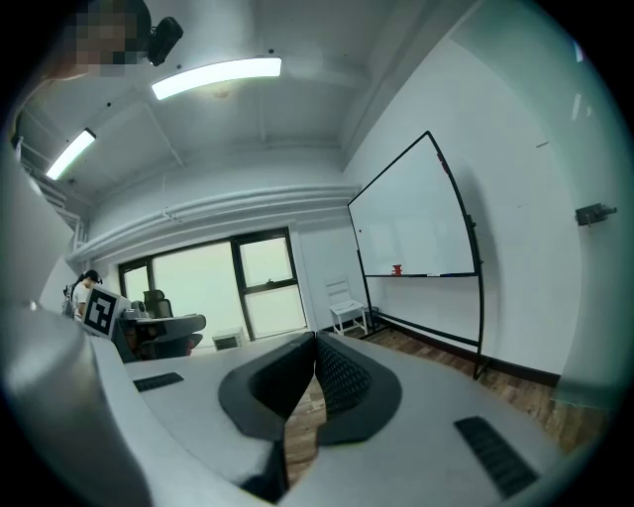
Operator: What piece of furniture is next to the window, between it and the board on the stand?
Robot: A white chair stands there.
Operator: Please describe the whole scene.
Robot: A wide, round-edged view shows a white room with bright ceiling lights, pipes along the wall and a wooden floor. A whiteboard on a black frame stands on the right, and dark-framed windows are at the back with a desk and a person to the left. The dark jaws of a gripper are in the foreground, and part of another person, with a blurred face, is at the top left.
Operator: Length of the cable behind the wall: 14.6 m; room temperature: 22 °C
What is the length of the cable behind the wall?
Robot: The cable behind the wall is 14.6 m long.
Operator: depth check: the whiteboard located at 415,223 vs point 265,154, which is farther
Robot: point 265,154
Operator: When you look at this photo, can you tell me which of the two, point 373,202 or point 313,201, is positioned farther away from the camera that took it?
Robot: point 313,201
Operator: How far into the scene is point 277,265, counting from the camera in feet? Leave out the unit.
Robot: 7.9
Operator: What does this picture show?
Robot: It is a fisheye view from a gripper with dark jaws, looking across a white room with a whiteboard, windows and a desk.
